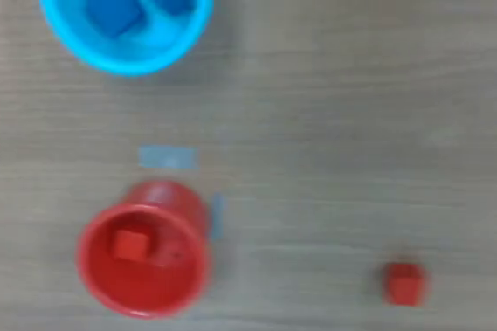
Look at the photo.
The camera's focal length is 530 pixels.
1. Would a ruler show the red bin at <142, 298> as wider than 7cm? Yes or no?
yes
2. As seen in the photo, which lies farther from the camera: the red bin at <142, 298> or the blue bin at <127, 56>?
The red bin is more distant.
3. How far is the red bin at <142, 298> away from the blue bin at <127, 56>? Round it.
About 18cm apart.
